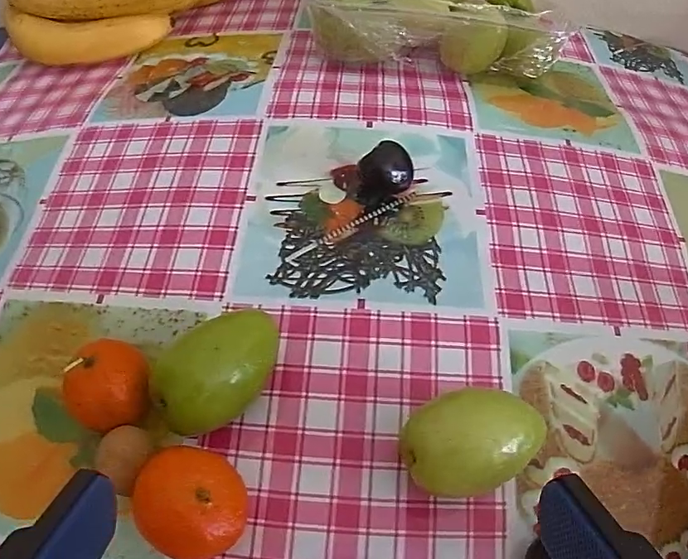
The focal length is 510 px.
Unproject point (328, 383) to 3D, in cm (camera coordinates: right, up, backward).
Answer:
(-0.6, -4.3, -20.7)

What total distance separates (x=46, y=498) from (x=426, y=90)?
1.028 ft

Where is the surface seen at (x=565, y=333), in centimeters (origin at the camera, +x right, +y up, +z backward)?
(10.3, -2.3, -22.0)

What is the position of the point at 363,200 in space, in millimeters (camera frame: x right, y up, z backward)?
(10, 41, -263)

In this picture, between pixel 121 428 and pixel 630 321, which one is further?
pixel 630 321

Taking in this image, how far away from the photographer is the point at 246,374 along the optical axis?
18.0 centimetres

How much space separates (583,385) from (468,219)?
0.102 meters

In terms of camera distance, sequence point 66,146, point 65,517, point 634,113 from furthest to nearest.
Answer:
point 634,113 > point 66,146 > point 65,517

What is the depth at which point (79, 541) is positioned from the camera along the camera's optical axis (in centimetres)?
8.3

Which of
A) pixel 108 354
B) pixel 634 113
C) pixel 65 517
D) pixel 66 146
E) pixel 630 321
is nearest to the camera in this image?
pixel 65 517

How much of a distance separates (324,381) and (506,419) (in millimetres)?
77

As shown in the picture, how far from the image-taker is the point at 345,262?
0.241 metres

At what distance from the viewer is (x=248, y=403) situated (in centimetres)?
18.5

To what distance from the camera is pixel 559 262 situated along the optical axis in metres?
0.245

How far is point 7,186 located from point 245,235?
0.570 feet

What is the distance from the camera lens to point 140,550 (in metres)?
0.165

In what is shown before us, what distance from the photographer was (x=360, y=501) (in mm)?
180

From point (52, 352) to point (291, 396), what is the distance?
0.117m

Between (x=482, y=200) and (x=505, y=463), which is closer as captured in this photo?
(x=505, y=463)

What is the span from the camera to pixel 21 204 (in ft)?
0.869

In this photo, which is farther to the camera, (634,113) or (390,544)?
(634,113)

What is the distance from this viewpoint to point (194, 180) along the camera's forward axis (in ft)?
0.886

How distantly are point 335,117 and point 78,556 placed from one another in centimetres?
26.8
